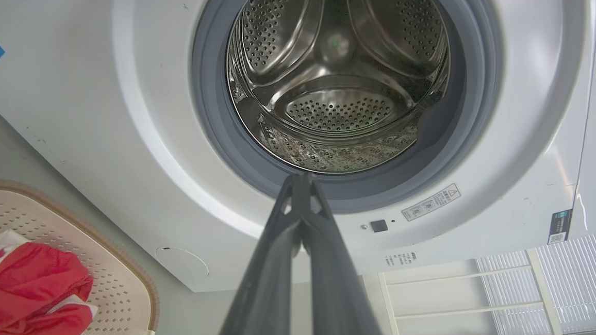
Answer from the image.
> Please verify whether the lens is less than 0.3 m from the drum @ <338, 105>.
no
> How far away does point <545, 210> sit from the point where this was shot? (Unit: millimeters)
314 mm
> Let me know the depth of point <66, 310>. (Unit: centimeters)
32.6 cm
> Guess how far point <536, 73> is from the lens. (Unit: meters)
0.240 m
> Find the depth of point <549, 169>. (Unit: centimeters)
28.1 cm
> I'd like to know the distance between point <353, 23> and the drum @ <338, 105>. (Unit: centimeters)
20.4 cm
